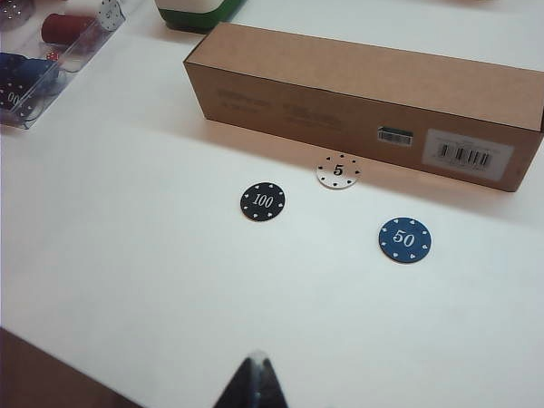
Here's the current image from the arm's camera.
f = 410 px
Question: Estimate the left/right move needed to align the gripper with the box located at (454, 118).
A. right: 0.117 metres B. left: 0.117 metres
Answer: A.

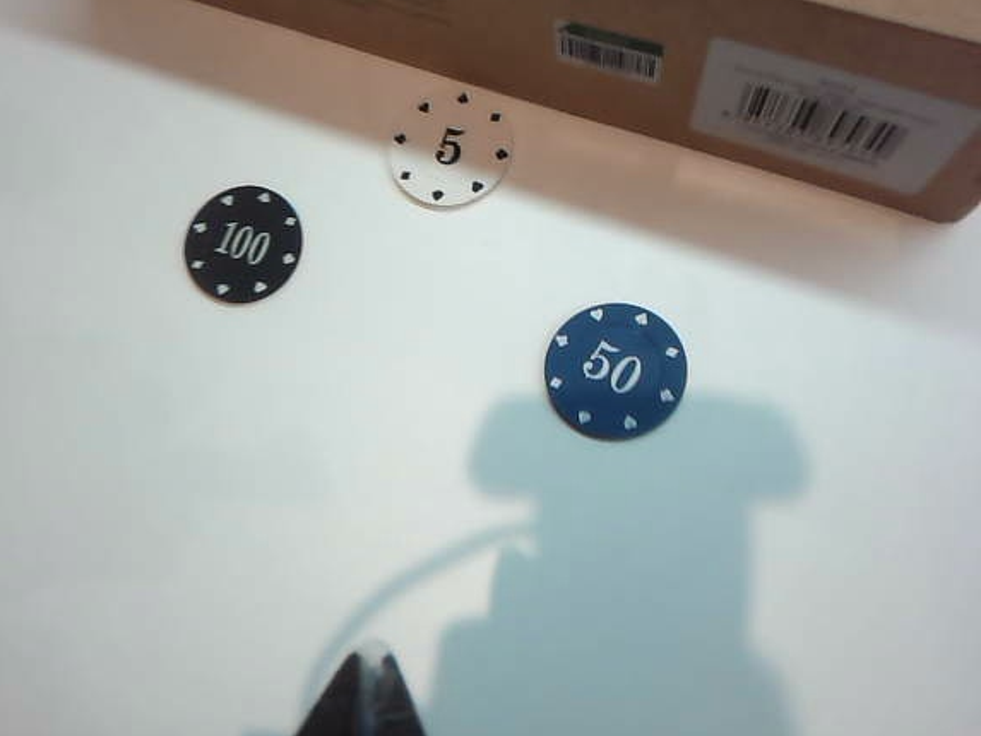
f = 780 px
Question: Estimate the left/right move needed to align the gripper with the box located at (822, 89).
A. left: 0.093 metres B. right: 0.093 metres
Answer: B.

